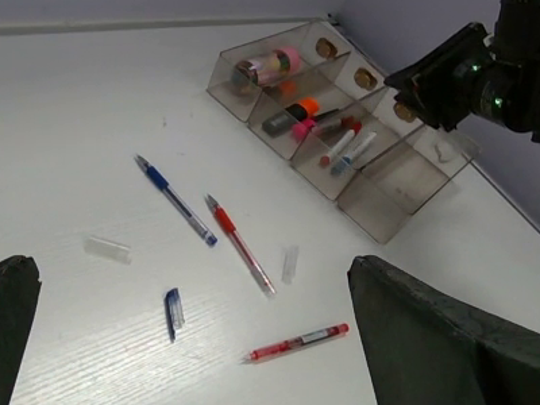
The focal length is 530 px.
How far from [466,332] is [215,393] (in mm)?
378

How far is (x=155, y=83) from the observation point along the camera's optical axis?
2.222 ft

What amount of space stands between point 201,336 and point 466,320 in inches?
15.40

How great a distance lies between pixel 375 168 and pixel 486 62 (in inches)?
8.36

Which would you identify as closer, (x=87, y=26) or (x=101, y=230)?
(x=101, y=230)

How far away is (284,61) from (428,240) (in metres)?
0.314

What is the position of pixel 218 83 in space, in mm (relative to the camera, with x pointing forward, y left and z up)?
(704, 70, 160)

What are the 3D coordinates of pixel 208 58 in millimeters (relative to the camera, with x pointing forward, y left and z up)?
(762, 90, 208)

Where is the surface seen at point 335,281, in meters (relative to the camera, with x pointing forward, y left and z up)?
(0.573, -0.068, -0.084)

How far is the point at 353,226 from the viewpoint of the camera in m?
0.646

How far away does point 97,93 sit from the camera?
619mm

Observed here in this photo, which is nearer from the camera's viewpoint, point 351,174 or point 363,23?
point 351,174

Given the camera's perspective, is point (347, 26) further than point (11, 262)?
Yes

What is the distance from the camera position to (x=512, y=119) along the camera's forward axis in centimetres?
51.0

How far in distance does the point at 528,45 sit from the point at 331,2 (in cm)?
60.0

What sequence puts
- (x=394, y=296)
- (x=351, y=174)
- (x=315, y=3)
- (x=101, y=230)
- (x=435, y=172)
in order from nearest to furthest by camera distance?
(x=394, y=296)
(x=101, y=230)
(x=351, y=174)
(x=435, y=172)
(x=315, y=3)

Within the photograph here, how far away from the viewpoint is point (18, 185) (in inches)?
19.16

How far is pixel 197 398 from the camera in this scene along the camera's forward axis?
42.5 centimetres

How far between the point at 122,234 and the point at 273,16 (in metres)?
0.588

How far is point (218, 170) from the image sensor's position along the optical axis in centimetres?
61.5

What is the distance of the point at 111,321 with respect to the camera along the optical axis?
43.8 centimetres

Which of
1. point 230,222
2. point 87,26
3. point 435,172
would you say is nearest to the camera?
point 230,222

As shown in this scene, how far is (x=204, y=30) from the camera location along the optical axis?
809 mm
